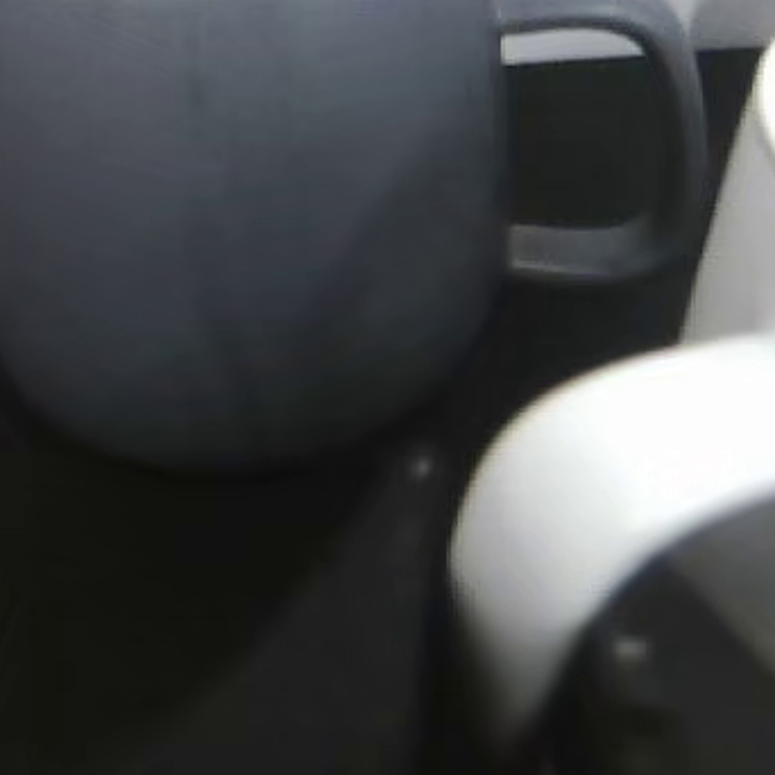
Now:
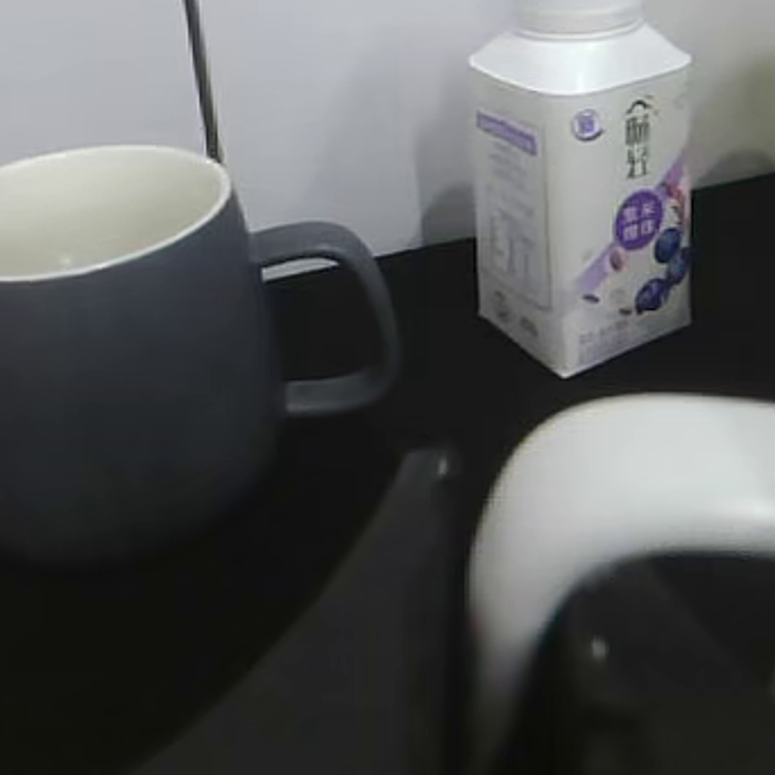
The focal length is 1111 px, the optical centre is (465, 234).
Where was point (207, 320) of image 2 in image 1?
[415, 108]
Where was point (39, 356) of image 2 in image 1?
[124, 127]
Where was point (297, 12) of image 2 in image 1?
out of view
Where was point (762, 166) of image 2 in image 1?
out of view
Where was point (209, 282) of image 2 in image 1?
[428, 40]
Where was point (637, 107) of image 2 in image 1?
out of view
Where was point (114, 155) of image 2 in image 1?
out of view
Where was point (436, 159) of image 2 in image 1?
out of view
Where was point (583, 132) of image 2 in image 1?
out of view
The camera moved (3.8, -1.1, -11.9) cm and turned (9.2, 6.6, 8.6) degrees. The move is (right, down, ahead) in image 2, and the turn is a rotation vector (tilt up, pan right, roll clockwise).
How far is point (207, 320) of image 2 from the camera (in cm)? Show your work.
Same point in image 1: (415, 108)
Lens distortion: small
With the camera's turn undone = (415, 108) rotated by (-9.2, -6.6, -8.6) degrees = (281, 305)
Parallax in x = 281 − 207 = 74 px
Pixels from centre = 281 − 465 = -184 px
Depth = (focal length × move right − pixels from centre × move ahead) / parallax = (1111 × 3.8 − (-184) × (-11.9)) / 74 = (4221.8 − 2189.6) / 74 = 2032.2 / 74 = 27.5 cm
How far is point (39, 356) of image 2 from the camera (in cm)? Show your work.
Same point in image 1: (124, 127)
Lens distortion: small
With the camera's turn undone = (124, 127) rotated by (-9.2, -6.6, -8.6) degrees = (-21, 369)
Parallax in x = -21 − 39 = -60 px
Pixels from centre = -21 − 465 = -486 px
Depth = (focal length × move right − pixels from centre × move ahead) / parallax = (1111 × 3.8 − (-486) × (-11.9)) / (-60) = (4221.8 − 5783.4) / (-60) = -1561.6 / (-60) = 26.0 cm
